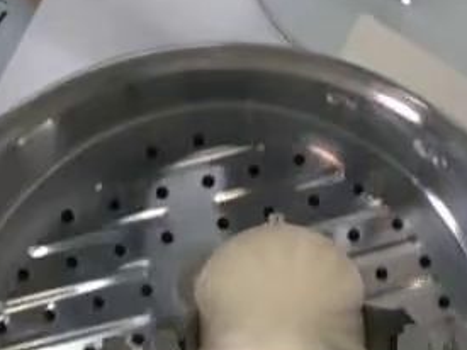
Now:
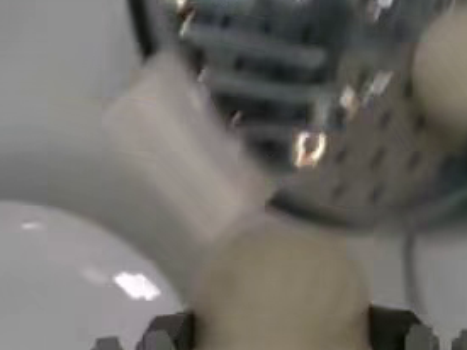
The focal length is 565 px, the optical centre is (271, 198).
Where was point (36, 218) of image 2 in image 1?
out of view
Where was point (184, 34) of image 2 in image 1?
out of view
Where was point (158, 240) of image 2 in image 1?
out of view
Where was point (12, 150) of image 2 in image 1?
out of view
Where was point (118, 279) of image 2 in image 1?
out of view
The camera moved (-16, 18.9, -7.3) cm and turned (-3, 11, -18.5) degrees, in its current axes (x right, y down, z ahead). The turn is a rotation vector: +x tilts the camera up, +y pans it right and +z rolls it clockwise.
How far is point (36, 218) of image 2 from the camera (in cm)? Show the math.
Same point in image 1: out of view, so can't triangulate
Estimated depth ≈ 41.4 cm
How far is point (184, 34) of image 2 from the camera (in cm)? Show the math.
Same point in image 1: out of view, so can't triangulate
Estimated depth ≈ 31.5 cm
